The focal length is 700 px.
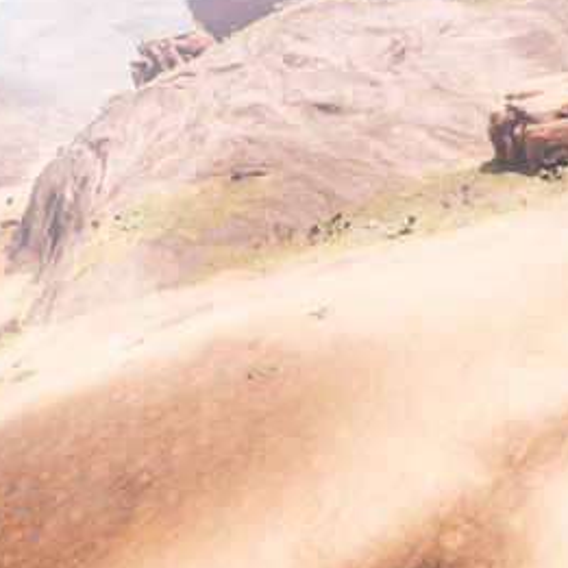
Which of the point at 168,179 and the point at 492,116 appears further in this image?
the point at 168,179

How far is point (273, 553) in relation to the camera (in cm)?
721

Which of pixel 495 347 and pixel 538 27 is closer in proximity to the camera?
pixel 495 347

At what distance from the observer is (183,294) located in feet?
65.6

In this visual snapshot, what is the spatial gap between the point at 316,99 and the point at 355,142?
296 cm

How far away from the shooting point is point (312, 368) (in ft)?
37.9

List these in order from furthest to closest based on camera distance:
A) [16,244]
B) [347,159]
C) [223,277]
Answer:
1. [16,244]
2. [347,159]
3. [223,277]

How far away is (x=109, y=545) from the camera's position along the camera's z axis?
330 inches

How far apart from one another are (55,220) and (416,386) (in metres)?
25.7

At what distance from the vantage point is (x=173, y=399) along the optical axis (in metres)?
12.4

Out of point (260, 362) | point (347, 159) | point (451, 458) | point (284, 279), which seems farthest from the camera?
point (347, 159)

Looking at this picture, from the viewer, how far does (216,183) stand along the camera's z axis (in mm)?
25030

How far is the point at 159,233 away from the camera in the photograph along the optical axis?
72.5 feet

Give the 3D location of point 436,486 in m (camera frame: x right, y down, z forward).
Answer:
(1.33, 1.81, 7.40)

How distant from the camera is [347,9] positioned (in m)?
29.7

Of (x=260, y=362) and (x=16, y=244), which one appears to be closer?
(x=260, y=362)

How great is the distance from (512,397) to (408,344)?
2.66 meters

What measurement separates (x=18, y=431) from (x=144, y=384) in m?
2.69

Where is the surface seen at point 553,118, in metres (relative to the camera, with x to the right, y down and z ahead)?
(6.55, -4.27, 18.56)

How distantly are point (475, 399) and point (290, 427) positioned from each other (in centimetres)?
233

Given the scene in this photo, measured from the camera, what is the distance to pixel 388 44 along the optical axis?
28496 millimetres

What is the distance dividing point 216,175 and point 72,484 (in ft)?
55.1

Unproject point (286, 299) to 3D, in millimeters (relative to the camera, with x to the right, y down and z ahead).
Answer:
(-51, 242, 16133)
